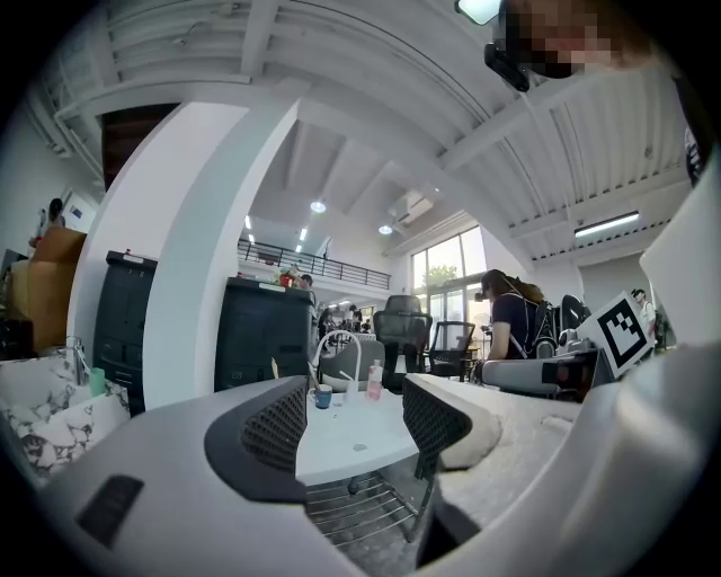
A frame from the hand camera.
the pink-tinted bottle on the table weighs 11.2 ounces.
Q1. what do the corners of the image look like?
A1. they're dark and blacked out, leaving a rounded fisheye view.

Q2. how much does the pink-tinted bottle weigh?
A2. it weighs 11.2 ounces.

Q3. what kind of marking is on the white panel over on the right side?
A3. it has a black and white square marker pattern, like a fiducial tag.

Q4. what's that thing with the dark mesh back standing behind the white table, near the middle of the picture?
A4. it's a black office chair.

Q5. Point (x=288, y=352) and point (x=404, y=224): which of them is farther from the lens? Reply in plain English.
A5. I'd go with point (x=404, y=224).

Q6. From where the camera sits, does the point at (x=323, y=397) lie nearer than point (x=375, y=387)?
A6. Yes

